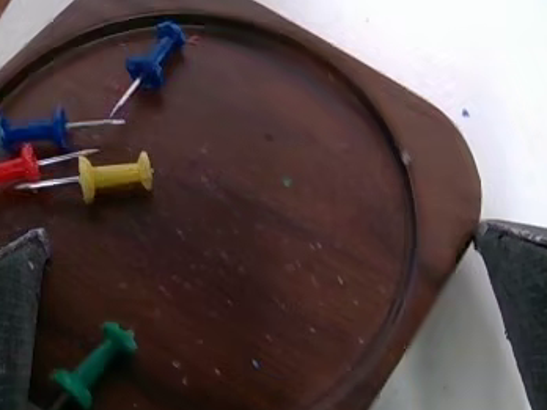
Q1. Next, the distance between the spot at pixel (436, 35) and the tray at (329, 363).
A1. 82 mm

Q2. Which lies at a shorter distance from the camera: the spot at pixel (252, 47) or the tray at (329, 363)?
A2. The tray at (329, 363)

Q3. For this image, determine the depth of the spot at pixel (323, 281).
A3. 104 mm

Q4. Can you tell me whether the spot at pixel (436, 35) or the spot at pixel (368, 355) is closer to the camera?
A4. The spot at pixel (368, 355)

